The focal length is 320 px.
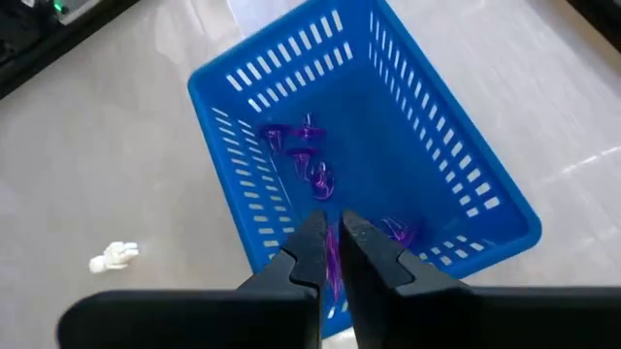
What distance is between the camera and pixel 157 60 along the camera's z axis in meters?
0.274

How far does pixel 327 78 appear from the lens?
21.4 cm

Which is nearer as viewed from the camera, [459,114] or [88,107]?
[459,114]

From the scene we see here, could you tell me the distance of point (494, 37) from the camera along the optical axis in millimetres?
195

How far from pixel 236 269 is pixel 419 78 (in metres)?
0.159

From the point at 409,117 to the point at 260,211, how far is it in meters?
0.102

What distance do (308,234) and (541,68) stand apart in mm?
186

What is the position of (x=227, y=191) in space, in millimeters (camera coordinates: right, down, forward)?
(-40, 9, 155)

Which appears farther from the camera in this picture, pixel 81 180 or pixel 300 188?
pixel 81 180

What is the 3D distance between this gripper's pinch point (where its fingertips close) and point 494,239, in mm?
69

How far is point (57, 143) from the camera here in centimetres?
28.6

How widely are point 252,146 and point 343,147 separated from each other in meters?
0.059

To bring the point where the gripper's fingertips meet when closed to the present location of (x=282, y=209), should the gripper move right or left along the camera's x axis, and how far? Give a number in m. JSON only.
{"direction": "left", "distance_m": 0.026}

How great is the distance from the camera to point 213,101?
7.37 inches

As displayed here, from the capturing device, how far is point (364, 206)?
19.1 cm

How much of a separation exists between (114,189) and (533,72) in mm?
307

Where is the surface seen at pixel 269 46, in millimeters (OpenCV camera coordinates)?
(-22, -72, 179)

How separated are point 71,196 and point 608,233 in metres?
0.369

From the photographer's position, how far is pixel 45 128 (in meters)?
0.296

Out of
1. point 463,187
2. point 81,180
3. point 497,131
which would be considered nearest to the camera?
point 463,187

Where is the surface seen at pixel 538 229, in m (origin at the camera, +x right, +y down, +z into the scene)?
(0.085, 0.021, 0.116)

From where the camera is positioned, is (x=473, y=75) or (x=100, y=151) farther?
(x=100, y=151)

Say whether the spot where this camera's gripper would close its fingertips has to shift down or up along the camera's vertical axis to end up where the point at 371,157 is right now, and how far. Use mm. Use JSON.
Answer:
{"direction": "up", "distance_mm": 28}

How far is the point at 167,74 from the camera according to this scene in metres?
0.267

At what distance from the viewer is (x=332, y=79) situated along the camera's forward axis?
216 mm

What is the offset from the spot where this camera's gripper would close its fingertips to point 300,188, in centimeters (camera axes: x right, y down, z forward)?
(-1.6, -0.8, 9.6)

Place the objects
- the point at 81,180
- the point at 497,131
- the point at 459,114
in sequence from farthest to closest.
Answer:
the point at 81,180, the point at 497,131, the point at 459,114
